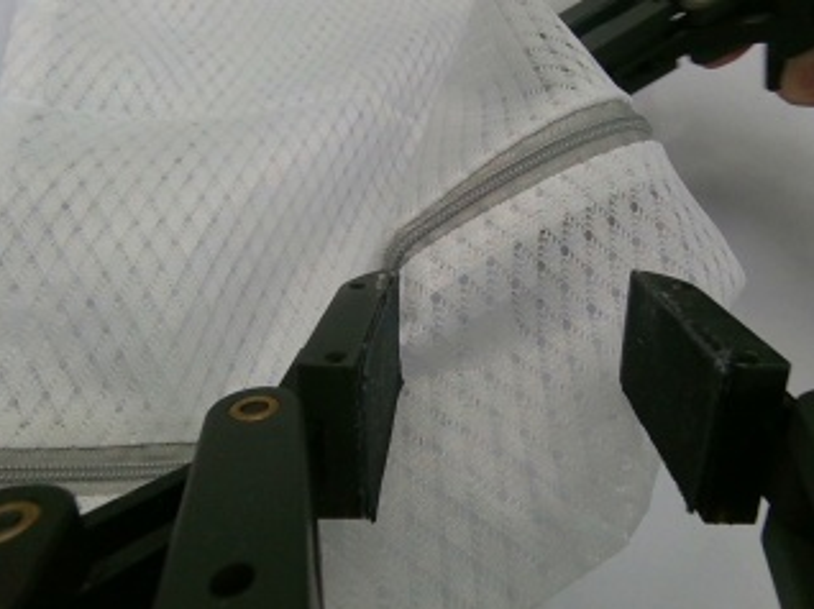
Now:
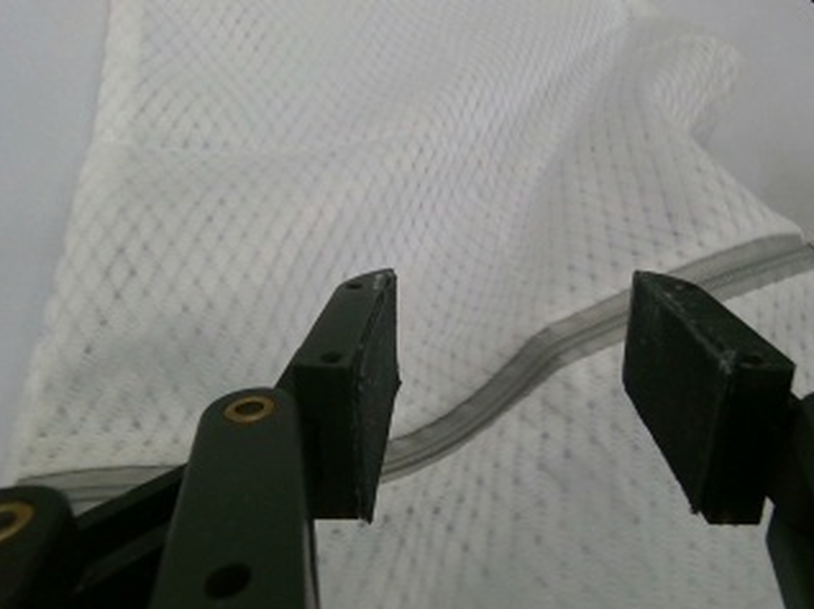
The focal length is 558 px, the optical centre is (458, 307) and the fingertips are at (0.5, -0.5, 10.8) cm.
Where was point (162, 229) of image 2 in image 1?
[55, 191]
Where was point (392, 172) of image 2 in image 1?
[326, 138]
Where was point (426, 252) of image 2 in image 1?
[361, 223]
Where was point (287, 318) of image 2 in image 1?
[194, 291]
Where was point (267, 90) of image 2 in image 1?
[200, 51]
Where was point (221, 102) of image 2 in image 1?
[145, 62]
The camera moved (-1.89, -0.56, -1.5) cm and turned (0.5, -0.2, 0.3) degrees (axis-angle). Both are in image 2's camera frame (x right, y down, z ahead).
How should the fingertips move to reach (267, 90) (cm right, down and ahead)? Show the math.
Match in image 1: (200, 51)
Lens distortion: small
Without the rotation = (200, 51) rotated by (-0.5, 0.2, -0.3) degrees = (202, 59)
Shift in x = 202 − 267 = -65 px
Pixels from centre = 202 − 458 = -256 px
Depth = (focal length × move right − pixels from centre × move ahead) ÷ shift = (558 × (-1.89) − (-256) × (-1.5)) ÷ (-65) = (-1054.62 − 384) ÷ (-65) = -1438.62 ÷ (-65) = 22.1 cm
Right of the camera = (x − centre x) × depth ÷ focal length = (267 − 458) × 22.1 ÷ 558 = -7.6 cm
Down from the camera = (y − centre y) × depth ÷ focal length = (90 − 307) × 22.1 ÷ 558 = -8.6 cm
Offset = (right, down, depth) − fingertips = (-7.6, -8.6, 22.1) − (0.5, -0.5, 10.8) = (-8.1, -8.1, 11.3) cm
Between the fingers? no
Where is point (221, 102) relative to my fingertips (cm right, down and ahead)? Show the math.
Match in image 1: (145, 62)
Lens distortion: small
Without the rotation = (145, 62) rotated by (-0.5, 0.2, -0.3) degrees = (147, 70)
Shift in x = 147 − 221 = -74 px
Pixels from centre = 147 − 458 = -311 px
Depth = (focal length × move right − pixels from centre × move ahead) ÷ shift = (558 × (-1.89) − (-311) × (-1.5)) ÷ (-74) = (-1054.62 − 466.5) ÷ (-74) = -1521.12 ÷ (-74) = 20.6 cm
Right of the camera = (x − centre x) × depth ÷ focal length = (221 − 458) × 20.6 ÷ 558 = -8.7 cm
Down from the camera = (y − centre y) × depth ÷ focal length = (102 − 307) × 20.6 ÷ 558 = -7.6 cm
Offset = (right, down, depth) − fingertips = (-8.7, -7.6, 20.6) − (0.5, -0.5, 10.8) = (-9.2, -7.1, 9.8) cm
Between the fingers? no
